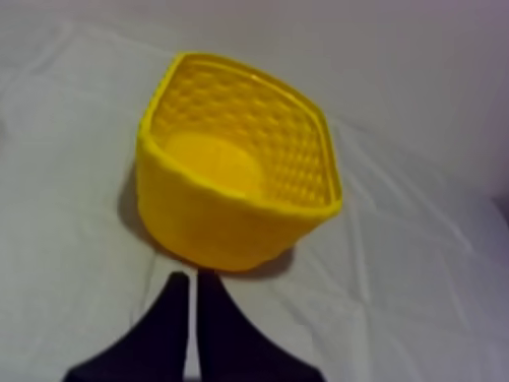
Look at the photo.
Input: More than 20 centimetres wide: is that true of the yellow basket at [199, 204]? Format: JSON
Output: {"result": false}
